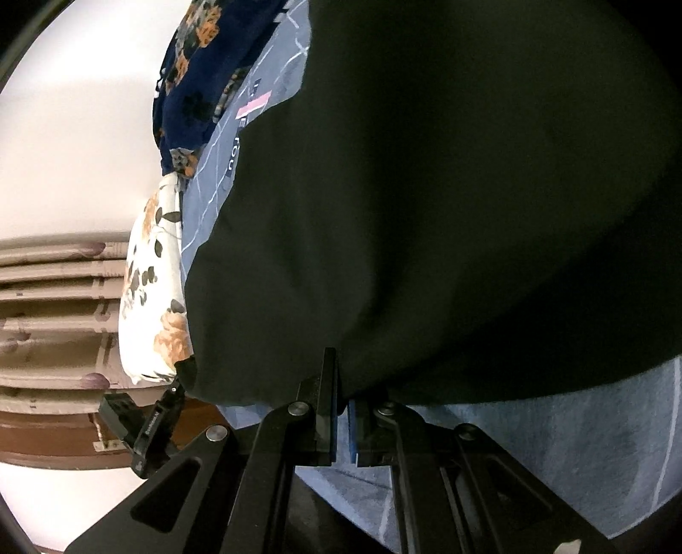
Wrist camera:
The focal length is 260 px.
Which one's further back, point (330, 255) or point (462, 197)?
Looks like point (330, 255).
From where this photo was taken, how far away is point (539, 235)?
About 63 millimetres.
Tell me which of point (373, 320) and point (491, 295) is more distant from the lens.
Point (373, 320) is the farther one.
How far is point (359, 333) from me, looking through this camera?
Close to 113 millimetres.
